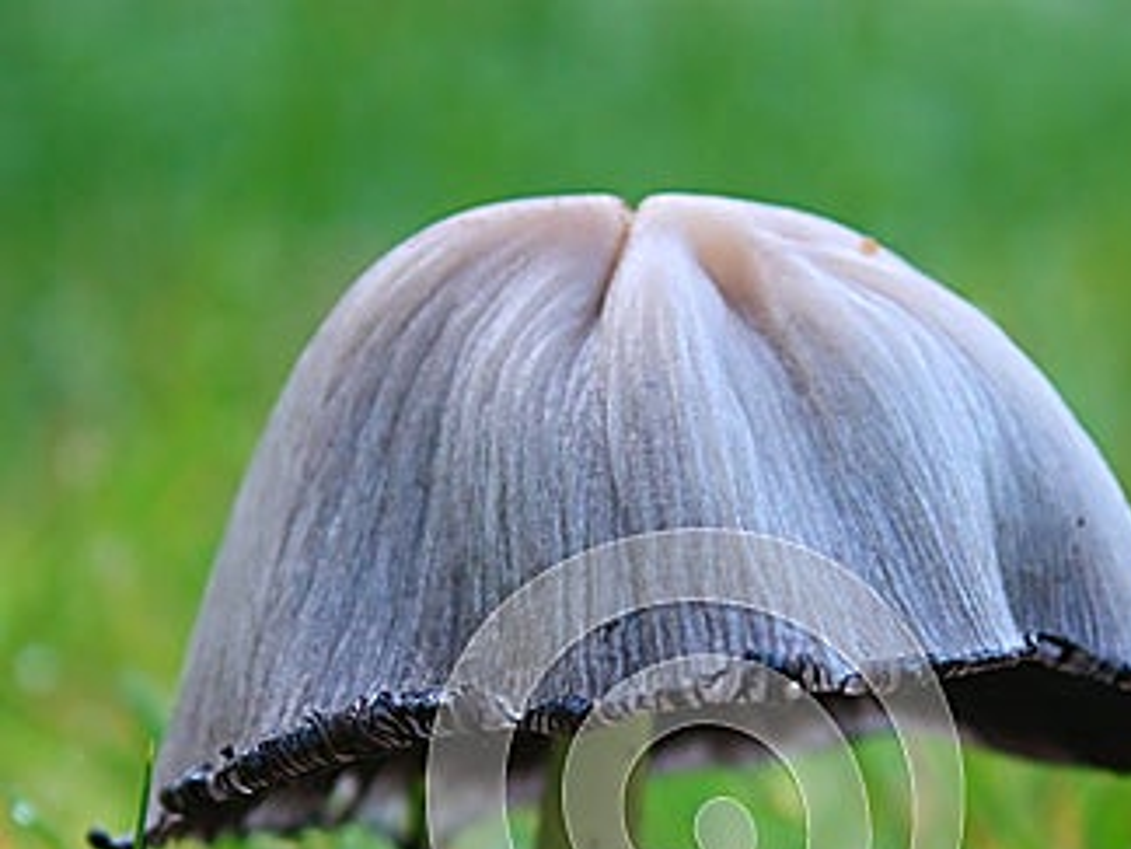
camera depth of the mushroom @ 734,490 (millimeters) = 161
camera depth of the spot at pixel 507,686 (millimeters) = 158
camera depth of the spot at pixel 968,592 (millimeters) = 163
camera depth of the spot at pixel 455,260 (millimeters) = 173
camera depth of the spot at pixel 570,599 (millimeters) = 159
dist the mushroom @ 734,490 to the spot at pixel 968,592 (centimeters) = 1.2
